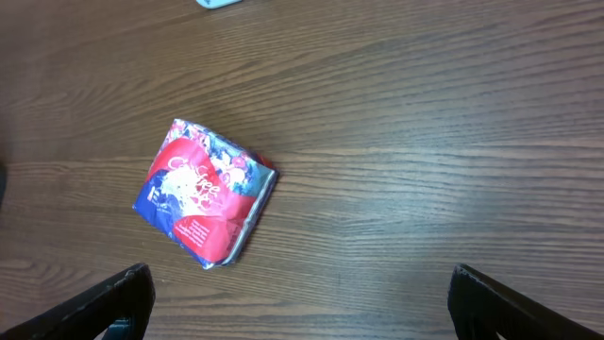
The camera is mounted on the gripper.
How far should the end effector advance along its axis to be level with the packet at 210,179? 8 inches
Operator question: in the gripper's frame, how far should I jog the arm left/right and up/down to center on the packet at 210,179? 4 inches left / 3 inches down
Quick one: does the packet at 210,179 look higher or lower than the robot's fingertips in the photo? higher
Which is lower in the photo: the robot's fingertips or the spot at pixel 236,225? the robot's fingertips
